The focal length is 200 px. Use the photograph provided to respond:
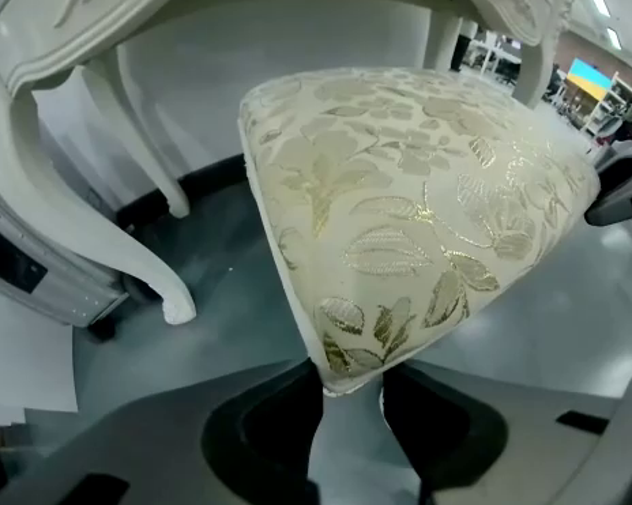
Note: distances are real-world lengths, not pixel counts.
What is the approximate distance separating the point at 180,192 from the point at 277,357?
570 mm

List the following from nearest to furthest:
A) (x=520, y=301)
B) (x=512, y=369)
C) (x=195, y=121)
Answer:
(x=512, y=369)
(x=520, y=301)
(x=195, y=121)

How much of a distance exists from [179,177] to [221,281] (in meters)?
0.397

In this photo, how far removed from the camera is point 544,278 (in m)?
0.417

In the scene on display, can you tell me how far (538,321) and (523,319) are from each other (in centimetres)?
6.5

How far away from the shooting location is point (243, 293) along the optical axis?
51.6cm

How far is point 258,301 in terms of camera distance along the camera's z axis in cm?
50.3

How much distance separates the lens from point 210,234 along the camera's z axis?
0.616 meters

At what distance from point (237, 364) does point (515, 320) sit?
0.725 meters

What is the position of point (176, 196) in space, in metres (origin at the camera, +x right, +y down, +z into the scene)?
(-0.438, -0.173, 0.591)

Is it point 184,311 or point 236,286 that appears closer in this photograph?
point 184,311

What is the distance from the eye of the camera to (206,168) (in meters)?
0.642

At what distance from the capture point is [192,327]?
484mm

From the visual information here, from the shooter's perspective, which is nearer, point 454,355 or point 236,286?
point 454,355

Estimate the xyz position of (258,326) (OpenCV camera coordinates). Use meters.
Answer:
(-0.140, 0.173, 0.474)

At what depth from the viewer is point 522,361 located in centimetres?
33.1

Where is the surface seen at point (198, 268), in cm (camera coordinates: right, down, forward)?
(-33.7, 4.4, 56.4)

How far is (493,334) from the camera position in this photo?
380 mm

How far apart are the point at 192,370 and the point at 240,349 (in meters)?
0.139

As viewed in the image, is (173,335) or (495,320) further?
(173,335)

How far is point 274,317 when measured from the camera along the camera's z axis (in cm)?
47.9

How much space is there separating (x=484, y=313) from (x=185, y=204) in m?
0.949

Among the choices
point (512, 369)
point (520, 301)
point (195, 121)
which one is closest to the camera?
point (512, 369)
